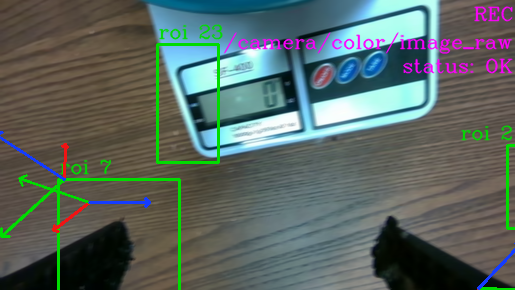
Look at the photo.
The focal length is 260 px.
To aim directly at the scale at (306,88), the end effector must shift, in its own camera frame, up.
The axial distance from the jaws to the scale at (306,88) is 84 millimeters.
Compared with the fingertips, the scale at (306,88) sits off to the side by 29 millimeters to the right.
